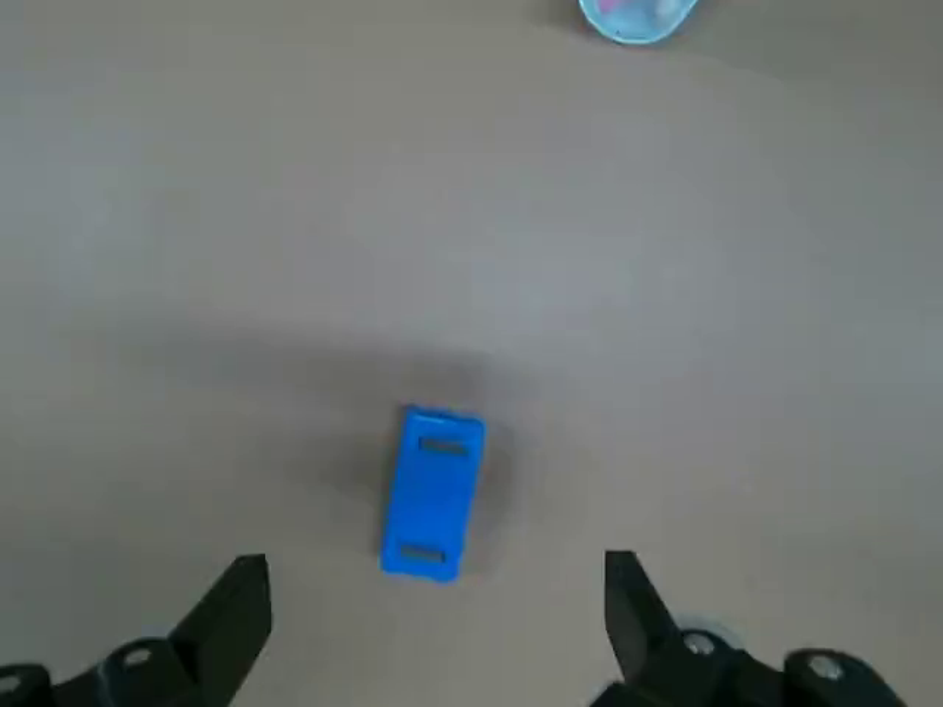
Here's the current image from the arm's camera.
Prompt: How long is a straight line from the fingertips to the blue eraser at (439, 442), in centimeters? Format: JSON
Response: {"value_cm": 21.5}

